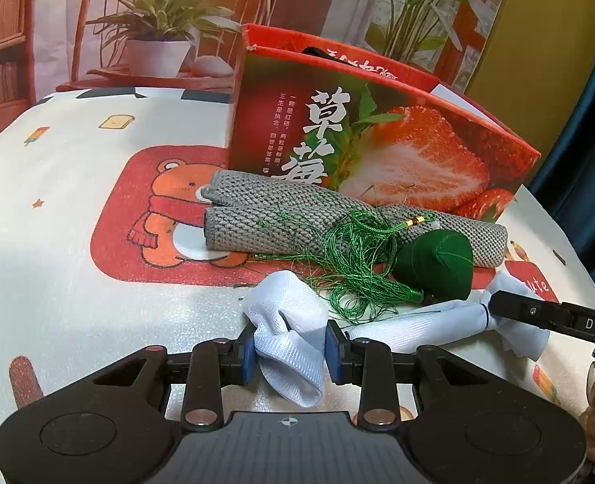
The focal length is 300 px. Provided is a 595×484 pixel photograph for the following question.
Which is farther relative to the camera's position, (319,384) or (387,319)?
(387,319)

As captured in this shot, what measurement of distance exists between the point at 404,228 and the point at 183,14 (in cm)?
57.8

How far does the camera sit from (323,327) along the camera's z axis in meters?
0.140

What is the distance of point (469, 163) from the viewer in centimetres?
24.0

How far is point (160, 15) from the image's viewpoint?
431 millimetres

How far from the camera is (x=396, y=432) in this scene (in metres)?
0.054

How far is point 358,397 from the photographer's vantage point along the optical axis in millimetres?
154

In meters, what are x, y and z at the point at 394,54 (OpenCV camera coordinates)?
(0.218, -0.421, 0.561)

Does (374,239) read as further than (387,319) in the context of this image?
Yes

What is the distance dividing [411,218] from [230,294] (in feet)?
0.515

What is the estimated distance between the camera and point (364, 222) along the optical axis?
223mm

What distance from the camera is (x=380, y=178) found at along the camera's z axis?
0.242 meters

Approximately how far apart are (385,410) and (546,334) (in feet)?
0.670

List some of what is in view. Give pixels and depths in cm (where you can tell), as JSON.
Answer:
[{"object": "red strawberry-printed cardboard box", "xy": [397, 144], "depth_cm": 21.9}, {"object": "thin white woven cloth", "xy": [400, 326], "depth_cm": 17.4}, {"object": "loose thread tassel", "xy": [360, 252]}, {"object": "tabletop", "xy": [52, 233], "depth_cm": 17.6}, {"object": "rolled grey knitted cloth", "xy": [296, 225], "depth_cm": 20.1}]

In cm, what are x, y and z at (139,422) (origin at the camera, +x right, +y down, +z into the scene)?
(-3.4, 3.9, 5.1)

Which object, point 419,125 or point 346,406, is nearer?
point 346,406

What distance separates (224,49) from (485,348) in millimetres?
649

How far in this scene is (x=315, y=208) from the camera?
21.1cm
